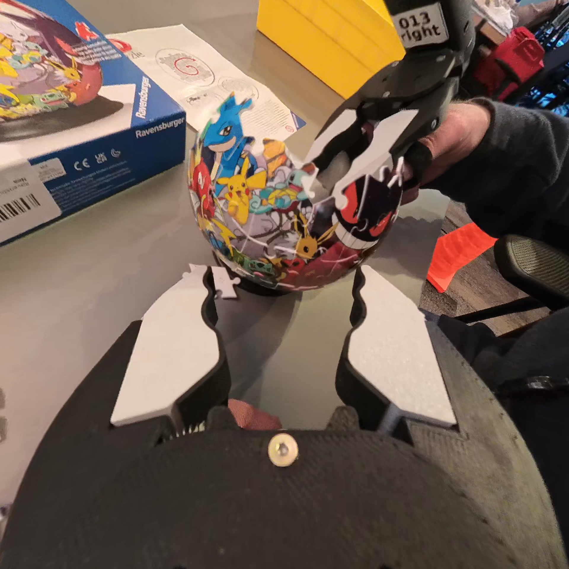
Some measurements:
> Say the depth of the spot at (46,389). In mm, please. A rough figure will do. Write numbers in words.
One hundred twenty-seven millimetres
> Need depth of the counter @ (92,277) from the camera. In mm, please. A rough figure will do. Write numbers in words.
One hundred fifty-seven millimetres
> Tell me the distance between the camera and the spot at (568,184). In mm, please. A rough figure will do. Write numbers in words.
Two hundred thirty-nine millimetres
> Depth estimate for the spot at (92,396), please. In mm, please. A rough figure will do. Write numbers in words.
Sixty-three millimetres
